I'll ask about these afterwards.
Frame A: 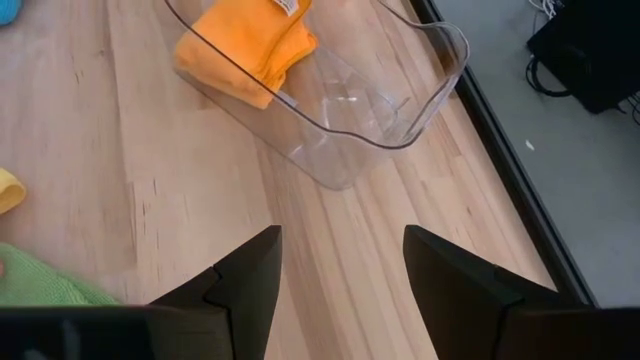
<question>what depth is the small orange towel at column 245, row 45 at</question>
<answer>31.0 cm.</answer>
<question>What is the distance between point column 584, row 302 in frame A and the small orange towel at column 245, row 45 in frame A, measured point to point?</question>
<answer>42.1 cm.</answer>
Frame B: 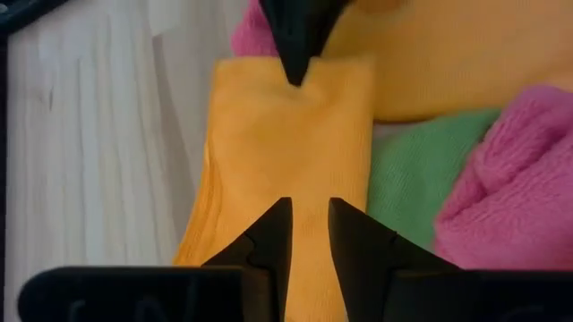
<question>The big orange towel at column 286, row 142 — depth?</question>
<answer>23.0 cm.</answer>
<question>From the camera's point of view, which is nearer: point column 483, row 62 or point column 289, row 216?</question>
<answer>Point column 289, row 216.</answer>
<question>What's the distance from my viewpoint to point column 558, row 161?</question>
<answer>12.9 cm.</answer>
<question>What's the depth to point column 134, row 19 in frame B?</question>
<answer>34.1 cm.</answer>
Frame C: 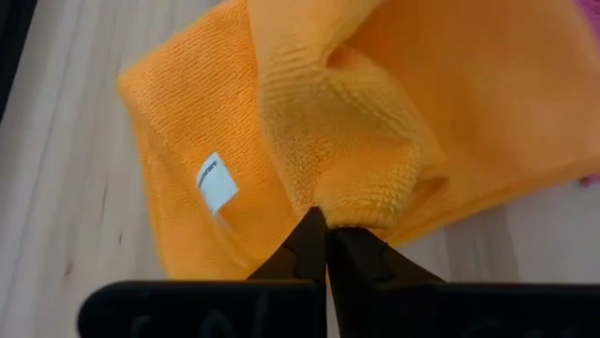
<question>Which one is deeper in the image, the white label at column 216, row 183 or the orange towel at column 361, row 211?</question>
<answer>The white label.</answer>
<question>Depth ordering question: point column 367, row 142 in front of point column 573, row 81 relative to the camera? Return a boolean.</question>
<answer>True</answer>
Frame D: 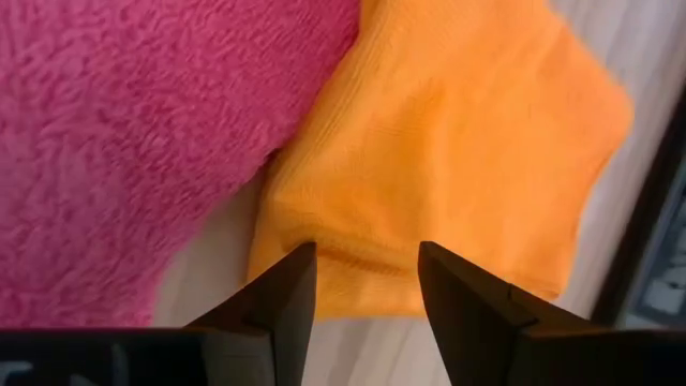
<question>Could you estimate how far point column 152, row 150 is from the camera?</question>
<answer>8.9 cm.</answer>
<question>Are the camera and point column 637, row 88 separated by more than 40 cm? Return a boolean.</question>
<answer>False</answer>
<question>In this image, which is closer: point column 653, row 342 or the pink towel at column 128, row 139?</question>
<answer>Point column 653, row 342.</answer>
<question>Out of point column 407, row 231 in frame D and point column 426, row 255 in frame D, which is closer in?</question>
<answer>Point column 426, row 255 in frame D.</answer>
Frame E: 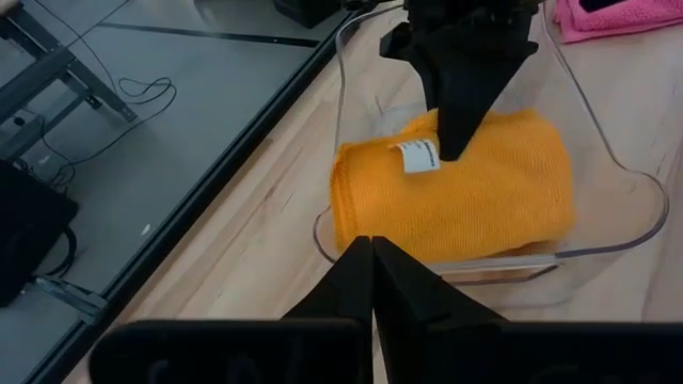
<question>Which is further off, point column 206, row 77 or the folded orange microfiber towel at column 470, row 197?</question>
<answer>Point column 206, row 77.</answer>
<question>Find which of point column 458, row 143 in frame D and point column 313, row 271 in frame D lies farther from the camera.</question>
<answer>Point column 458, row 143 in frame D.</answer>
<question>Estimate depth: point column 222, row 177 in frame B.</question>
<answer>24.3 cm.</answer>
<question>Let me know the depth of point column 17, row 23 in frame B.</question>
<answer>40.7 cm.</answer>
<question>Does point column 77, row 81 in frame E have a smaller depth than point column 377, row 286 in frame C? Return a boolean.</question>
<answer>False</answer>
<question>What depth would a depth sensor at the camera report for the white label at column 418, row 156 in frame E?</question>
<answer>20.9 cm.</answer>
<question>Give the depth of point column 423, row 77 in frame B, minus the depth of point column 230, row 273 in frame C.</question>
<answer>8.5 cm.</answer>
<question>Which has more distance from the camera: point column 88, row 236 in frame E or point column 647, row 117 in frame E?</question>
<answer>Point column 88, row 236 in frame E.</answer>
